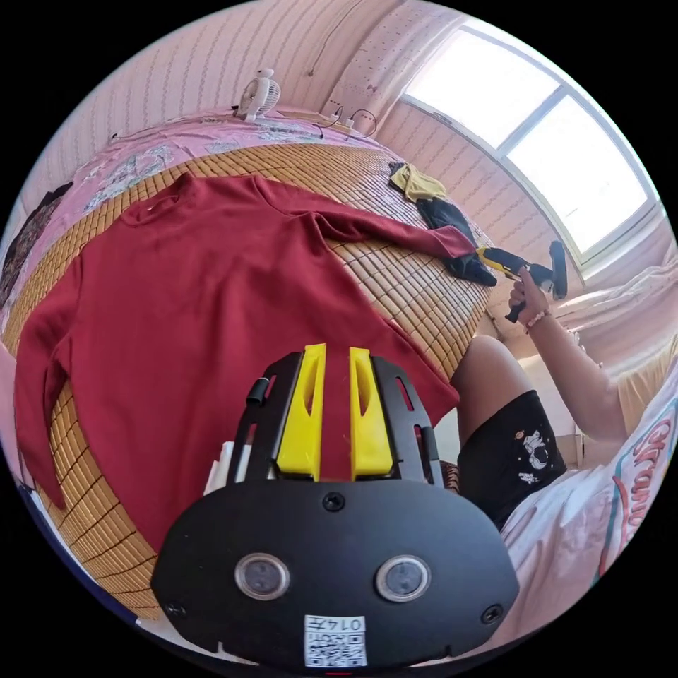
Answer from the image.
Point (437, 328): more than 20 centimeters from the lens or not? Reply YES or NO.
YES
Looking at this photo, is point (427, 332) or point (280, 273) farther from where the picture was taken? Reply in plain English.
Between point (427, 332) and point (280, 273), the object deeper in the scene is point (427, 332).
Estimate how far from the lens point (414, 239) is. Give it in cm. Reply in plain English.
Seen from the camera, point (414, 239) lies at a depth of 39.9 centimeters.
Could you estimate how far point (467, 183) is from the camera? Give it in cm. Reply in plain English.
The camera is separated from point (467, 183) by 92.4 centimeters.
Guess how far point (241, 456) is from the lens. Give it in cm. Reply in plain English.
In camera coordinates, point (241, 456) has a depth of 6.1 centimeters.
